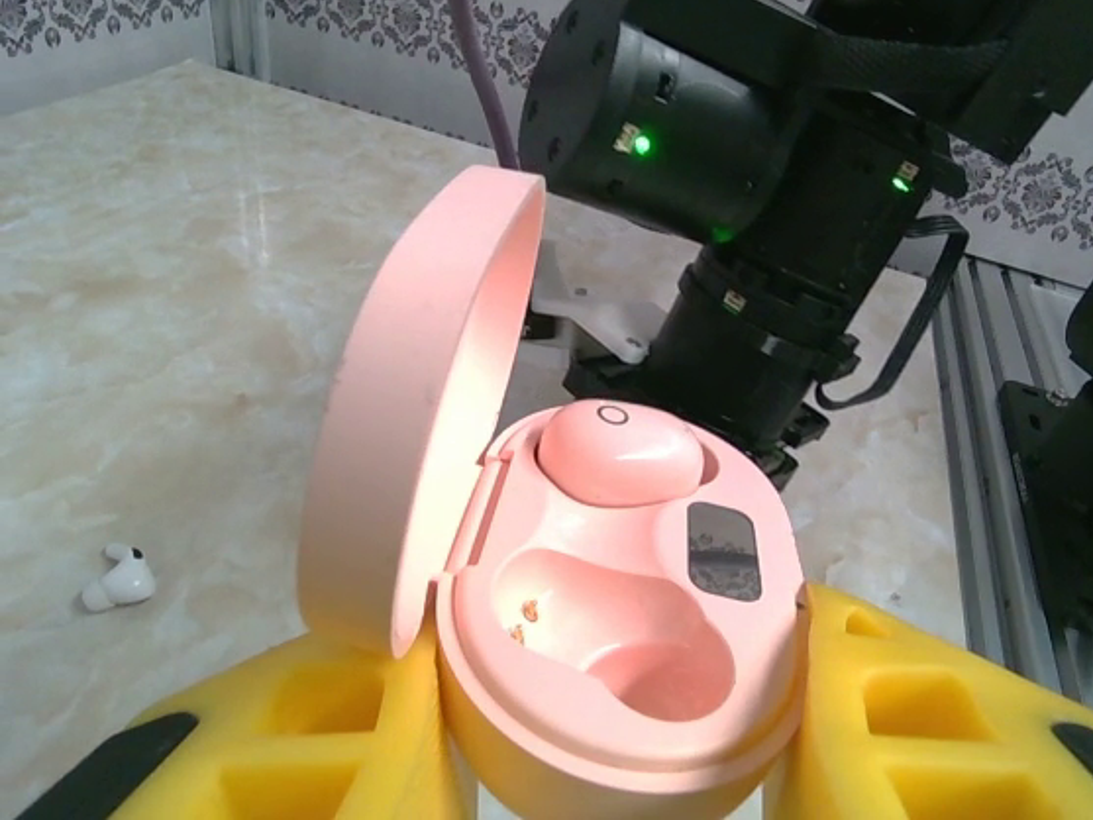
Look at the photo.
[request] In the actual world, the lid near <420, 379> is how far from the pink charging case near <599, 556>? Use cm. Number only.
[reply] 3.1
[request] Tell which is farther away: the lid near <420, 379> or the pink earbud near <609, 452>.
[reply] pink earbud
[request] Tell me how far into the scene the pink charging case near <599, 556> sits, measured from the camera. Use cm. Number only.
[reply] 8.5
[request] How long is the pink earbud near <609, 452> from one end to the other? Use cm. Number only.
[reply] 2.1
